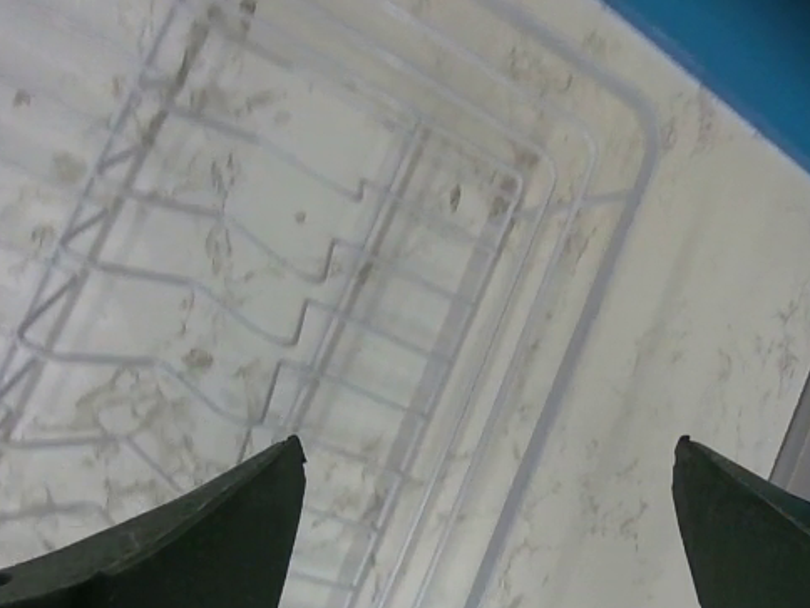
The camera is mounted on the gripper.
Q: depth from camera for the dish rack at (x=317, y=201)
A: 0.318 metres
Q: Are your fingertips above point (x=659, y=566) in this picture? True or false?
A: true
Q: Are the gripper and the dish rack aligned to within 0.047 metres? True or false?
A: false
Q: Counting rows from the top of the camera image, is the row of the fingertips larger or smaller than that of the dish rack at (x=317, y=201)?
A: larger
